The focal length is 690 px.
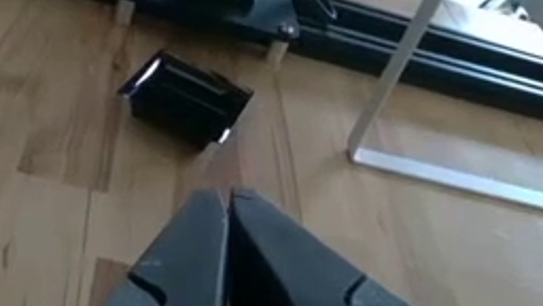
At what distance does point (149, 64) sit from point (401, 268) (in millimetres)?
173

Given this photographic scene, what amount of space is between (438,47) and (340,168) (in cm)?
19.8

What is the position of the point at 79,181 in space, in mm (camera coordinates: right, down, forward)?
(-91, 14, 318)

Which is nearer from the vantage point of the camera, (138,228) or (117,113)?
(138,228)

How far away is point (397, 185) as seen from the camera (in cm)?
41.3

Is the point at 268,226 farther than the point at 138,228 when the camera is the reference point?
No

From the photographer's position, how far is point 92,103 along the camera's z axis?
1.202 ft

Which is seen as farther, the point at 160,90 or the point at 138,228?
the point at 160,90

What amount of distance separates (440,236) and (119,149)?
0.178m

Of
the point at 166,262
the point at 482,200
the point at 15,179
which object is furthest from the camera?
the point at 482,200

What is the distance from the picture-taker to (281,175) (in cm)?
38.1

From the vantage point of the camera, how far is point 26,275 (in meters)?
0.268

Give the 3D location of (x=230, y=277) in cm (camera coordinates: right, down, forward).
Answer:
(-0.6, 1.6, 8.8)

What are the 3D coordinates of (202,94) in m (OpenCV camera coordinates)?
(-0.039, -0.033, 0.381)

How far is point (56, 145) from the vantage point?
13.02 inches

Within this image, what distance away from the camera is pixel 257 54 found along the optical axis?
1.551 ft

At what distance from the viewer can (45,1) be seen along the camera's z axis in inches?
16.84

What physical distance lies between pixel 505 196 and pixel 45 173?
0.280 metres

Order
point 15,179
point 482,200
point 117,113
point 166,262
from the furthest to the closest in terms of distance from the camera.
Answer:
point 482,200 > point 117,113 > point 15,179 > point 166,262

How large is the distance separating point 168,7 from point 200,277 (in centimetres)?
38.2

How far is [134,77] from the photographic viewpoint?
37.9 cm

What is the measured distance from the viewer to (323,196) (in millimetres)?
380

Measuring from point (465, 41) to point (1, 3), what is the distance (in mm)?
352
